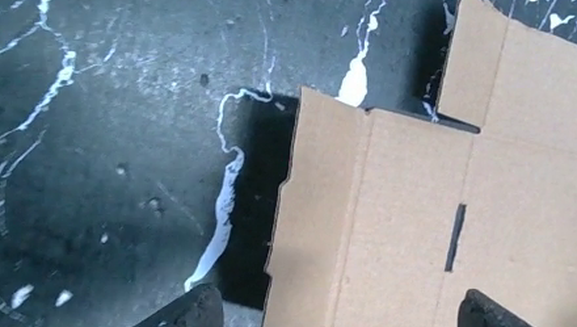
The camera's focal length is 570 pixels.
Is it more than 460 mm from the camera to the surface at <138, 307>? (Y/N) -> N
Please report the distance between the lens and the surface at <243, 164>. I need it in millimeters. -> 200 mm
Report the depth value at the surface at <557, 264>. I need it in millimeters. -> 263 mm
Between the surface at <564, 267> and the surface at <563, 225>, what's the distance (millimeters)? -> 22 mm
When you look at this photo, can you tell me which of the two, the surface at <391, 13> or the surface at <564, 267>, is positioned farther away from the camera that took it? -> the surface at <564, 267>
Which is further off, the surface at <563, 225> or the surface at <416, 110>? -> the surface at <563, 225>
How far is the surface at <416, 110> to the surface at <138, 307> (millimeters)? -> 127 mm
